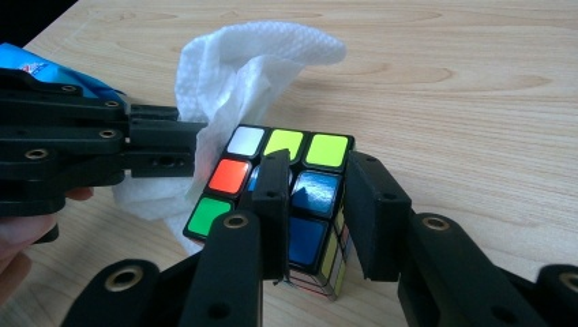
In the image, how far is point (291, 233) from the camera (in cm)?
8.8

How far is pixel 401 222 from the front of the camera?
73 mm

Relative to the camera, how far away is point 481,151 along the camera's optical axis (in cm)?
16.0

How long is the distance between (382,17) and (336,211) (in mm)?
215

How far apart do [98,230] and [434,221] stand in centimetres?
21.0

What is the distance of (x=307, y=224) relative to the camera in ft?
0.291

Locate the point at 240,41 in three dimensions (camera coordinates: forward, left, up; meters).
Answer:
(0.129, 0.021, 0.053)

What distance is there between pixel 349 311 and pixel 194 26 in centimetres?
30.9

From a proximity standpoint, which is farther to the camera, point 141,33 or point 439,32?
point 141,33

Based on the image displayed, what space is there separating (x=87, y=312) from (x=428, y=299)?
66 millimetres

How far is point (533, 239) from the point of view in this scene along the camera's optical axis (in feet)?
0.435

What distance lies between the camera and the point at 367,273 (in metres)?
0.078

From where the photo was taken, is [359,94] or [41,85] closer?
[41,85]

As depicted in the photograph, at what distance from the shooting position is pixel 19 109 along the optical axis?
0.111m

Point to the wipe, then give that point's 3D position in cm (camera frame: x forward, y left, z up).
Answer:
[239, 61], at (13.4, 2.2, 4.6)

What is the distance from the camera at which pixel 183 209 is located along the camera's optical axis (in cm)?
14.3

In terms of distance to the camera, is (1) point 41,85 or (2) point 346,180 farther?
(1) point 41,85

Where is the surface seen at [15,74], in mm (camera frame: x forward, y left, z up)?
(119, 110, 36)

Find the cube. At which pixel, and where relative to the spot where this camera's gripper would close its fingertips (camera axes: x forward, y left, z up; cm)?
[286,143], offset (-0.4, 0.9, 1.4)
